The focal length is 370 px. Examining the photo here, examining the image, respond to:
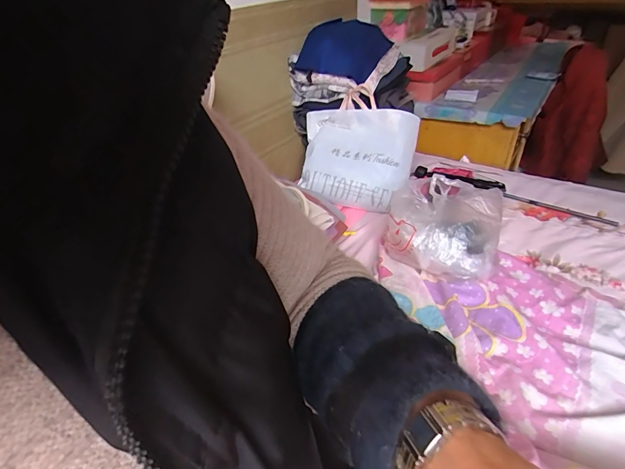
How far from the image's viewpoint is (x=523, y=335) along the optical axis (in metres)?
0.631

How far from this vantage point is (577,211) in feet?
3.190

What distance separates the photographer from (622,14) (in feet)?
6.504

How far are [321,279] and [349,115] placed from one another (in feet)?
2.762

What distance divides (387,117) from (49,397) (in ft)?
3.246

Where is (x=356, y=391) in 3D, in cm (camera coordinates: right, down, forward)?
(2.2, 8.1, 19.1)

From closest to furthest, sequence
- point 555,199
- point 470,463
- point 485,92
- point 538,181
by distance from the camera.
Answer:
point 470,463
point 555,199
point 538,181
point 485,92

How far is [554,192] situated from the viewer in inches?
41.92

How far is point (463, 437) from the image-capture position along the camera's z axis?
0.138m

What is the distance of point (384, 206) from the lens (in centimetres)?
101.3

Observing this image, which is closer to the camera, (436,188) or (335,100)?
(436,188)

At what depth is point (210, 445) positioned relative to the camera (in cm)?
11.2

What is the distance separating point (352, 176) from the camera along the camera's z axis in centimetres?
98.3

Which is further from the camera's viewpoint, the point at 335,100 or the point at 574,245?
the point at 335,100

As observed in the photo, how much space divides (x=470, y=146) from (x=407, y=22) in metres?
0.488

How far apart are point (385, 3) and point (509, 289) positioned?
1.052m

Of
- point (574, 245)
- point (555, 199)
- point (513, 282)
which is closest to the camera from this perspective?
point (513, 282)

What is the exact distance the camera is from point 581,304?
2.275ft

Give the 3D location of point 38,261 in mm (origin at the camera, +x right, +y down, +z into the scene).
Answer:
(-70, 7, 94)

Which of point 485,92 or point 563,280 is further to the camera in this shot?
point 485,92

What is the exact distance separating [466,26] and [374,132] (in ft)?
3.782

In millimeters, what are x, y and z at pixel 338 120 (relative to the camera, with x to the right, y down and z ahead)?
(75, -322, 1047)

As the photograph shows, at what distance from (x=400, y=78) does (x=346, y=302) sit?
1.142 m
